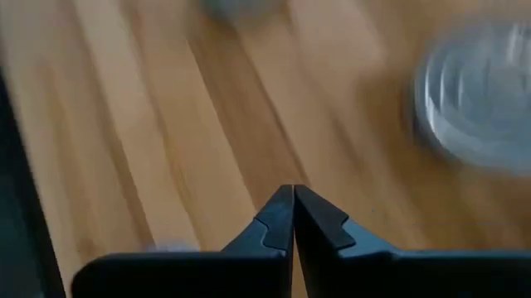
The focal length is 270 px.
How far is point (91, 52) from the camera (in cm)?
24.5
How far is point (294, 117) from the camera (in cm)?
20.1
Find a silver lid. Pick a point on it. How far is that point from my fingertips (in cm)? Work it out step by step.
Where the fingertips would meet: at (297, 196), depth ≈ 10.9 cm
Silver lid: at (473, 84), depth ≈ 17.6 cm
Ahead = object depth - fingertip depth = 17.6 - 10.9 = 6.7 cm
Right of the fingertips ≈ 12.2 cm
Down from the fingertips ≈ -6.2 cm
Distance = sqrt(ahead^2 + right^2 + down^2) = sqrt(6.7^2 + 12.2^2 + (-6.2)^2) = 15.2 cm
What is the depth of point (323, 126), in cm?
19.6
